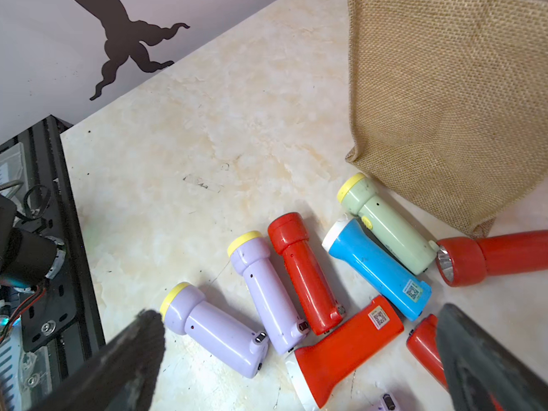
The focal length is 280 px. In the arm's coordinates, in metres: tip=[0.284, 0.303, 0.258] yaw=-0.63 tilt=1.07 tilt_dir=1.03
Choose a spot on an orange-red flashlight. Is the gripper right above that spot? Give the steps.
Orange-red flashlight: pixel (343, 341)
Going straight down, the gripper lands at: (333, 354)
Offset right in the image ≈ 0.010 m
Offset up in the image ≈ 0.011 m
Image right, in the arm's axes = (cos(yaw), sin(yaw)) = (cos(-0.63), sin(-0.63)) = (0.808, -0.589)
Image up, in the arm's axes = (-sin(yaw), cos(yaw)) = (0.589, 0.808)
Move = offset right · image right + offset up · image up = 0.010 · (0.808, -0.589) + 0.011 · (0.589, 0.808) = (0.015, 0.003) m
New position = tip + move = (0.284, 0.303) + (0.015, 0.003) = (0.299, 0.306) m
Distance to move = √(0.015² + 0.003²) = 0.015 m
Lined up (within 0.02 m)? 0.015 < 0.02, so yes
